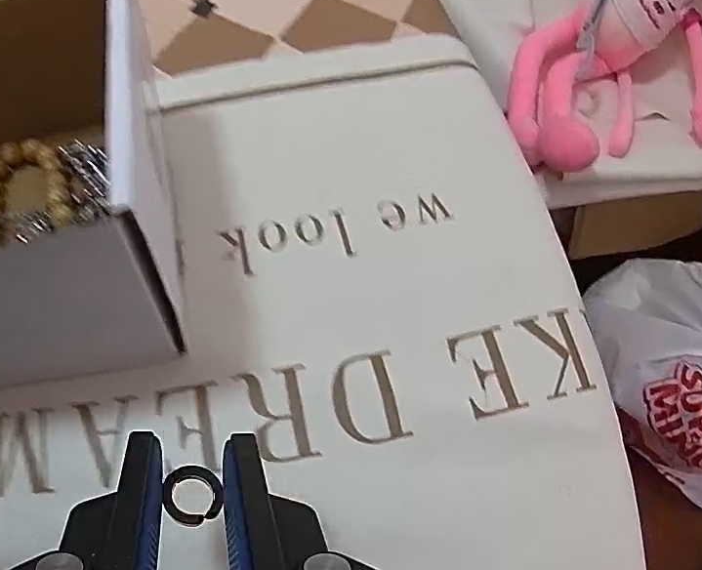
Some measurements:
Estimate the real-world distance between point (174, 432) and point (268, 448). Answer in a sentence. The 3D distance between point (174, 432) and point (268, 448) comes to 2.9 cm.
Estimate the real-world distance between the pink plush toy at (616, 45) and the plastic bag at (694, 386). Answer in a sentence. The 3D distance between the pink plush toy at (616, 45) and the plastic bag at (694, 386) comes to 40.1 cm.
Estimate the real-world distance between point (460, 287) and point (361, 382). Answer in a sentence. The 3D distance between point (460, 287) and point (361, 382) comes to 4.8 cm.
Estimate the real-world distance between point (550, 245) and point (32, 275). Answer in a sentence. The 3D distance between point (550, 245) and point (32, 275) comes to 17.1 cm.
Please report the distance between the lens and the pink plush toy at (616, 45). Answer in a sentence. The pink plush toy at (616, 45) sits 64.6 cm from the camera.
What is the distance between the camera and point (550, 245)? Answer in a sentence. The camera is separated from point (550, 245) by 21.3 cm.
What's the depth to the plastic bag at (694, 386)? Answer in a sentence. The depth of the plastic bag at (694, 386) is 49.5 cm.
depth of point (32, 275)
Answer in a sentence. The scene depth at point (32, 275) is 12.7 cm.
